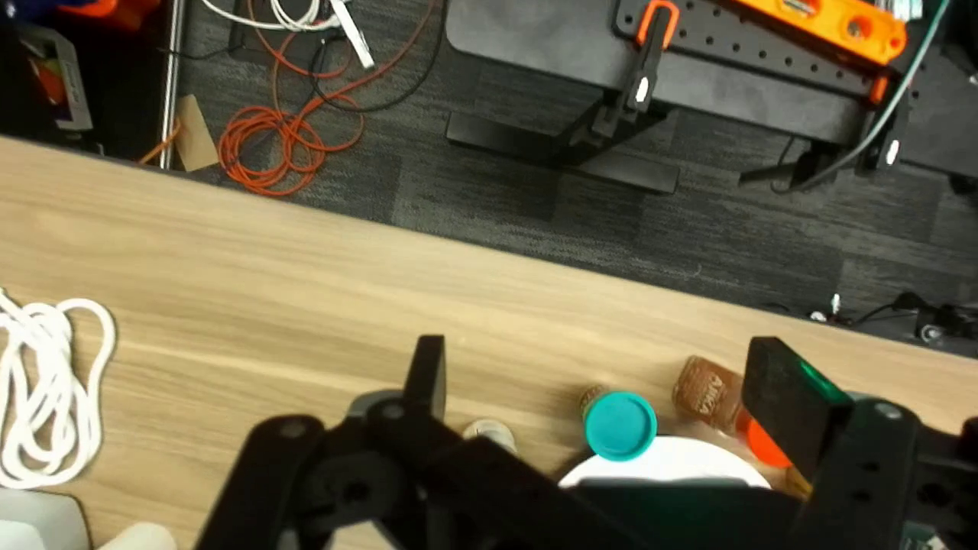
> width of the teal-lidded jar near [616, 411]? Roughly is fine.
Approximately 5 cm.
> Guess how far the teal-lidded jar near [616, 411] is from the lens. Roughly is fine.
That's 39 cm.
